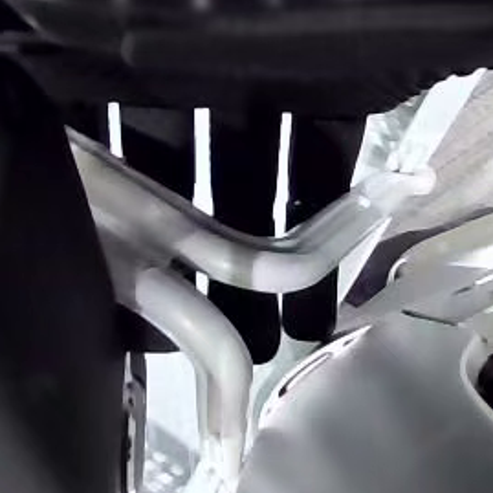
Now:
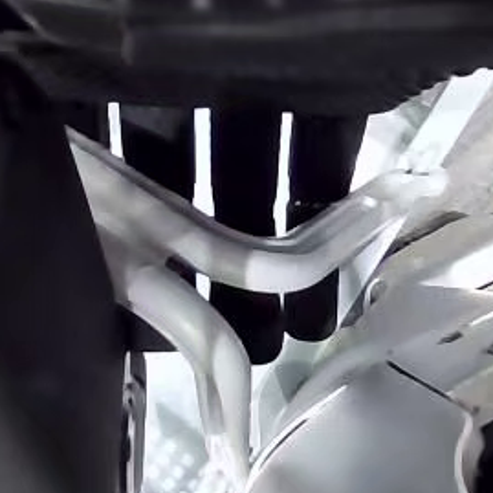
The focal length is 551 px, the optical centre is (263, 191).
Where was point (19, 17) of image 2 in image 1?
on the gripper
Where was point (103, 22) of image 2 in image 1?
on the gripper
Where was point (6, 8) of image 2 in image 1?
on the gripper
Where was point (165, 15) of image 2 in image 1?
on the gripper
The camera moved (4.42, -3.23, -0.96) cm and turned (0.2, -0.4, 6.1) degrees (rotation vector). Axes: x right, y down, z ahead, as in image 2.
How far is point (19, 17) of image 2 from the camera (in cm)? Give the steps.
Match in image 1: it moves with the camera, so can't triangulate
Depth ~ 5.0 cm
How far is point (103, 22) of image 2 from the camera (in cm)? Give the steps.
Match in image 1: it moves with the camera, so can't triangulate
Depth ~ 5.1 cm
